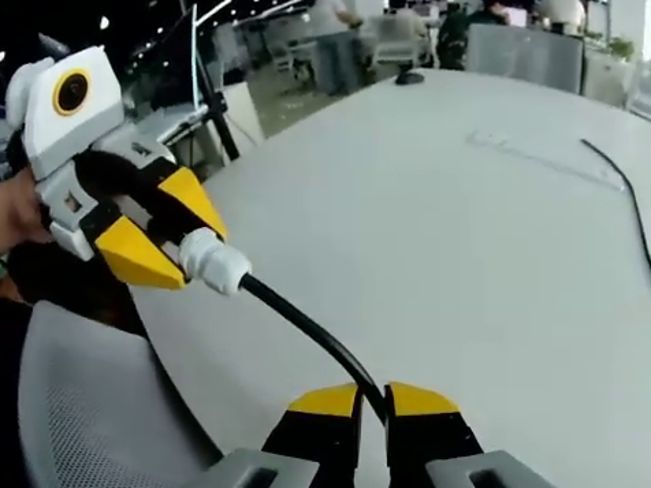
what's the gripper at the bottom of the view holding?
a black cable
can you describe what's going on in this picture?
two grippers with yellow tips are working over a white table in an office, one on a white fitting and the other on the black cable running out of it.
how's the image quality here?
it's a bit soft and grainy, with a bright tabletop and dark areas in the background.
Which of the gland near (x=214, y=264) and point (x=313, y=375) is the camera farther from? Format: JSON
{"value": "point (x=313, y=375)"}
